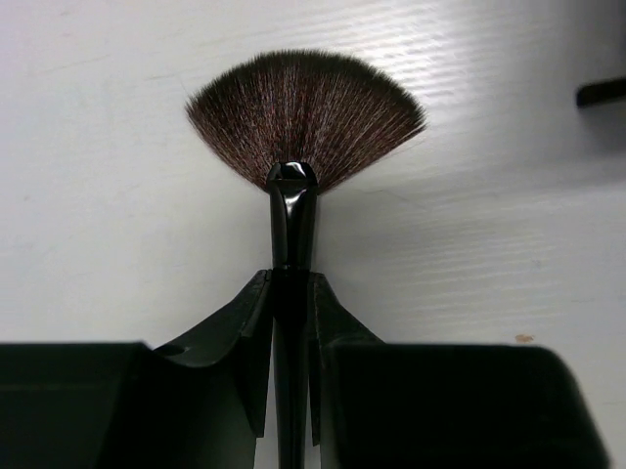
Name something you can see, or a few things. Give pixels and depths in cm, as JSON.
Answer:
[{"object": "fan brush", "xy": [305, 115], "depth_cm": 13.6}]

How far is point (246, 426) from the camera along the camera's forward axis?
7.9 cm

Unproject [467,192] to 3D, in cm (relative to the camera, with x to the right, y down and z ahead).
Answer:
(5.8, -1.6, 13.7)

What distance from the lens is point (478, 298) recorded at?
0.475ft

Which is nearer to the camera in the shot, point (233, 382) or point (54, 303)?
point (233, 382)

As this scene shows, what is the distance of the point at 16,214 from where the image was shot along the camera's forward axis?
16.7 centimetres

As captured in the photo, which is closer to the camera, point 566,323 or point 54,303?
point 566,323

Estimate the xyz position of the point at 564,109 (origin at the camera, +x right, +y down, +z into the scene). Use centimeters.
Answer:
(8.7, -4.3, 12.7)

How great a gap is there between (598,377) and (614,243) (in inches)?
2.06

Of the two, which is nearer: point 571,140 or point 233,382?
point 233,382

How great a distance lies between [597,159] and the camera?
0.129 meters

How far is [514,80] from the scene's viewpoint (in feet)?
0.418

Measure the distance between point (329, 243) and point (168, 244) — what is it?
66 mm

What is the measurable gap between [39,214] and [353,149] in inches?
5.39

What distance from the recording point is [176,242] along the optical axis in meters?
0.158

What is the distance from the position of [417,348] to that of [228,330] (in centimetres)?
6.2

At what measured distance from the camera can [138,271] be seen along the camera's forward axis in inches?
6.43

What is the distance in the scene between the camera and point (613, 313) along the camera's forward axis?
5.46 inches
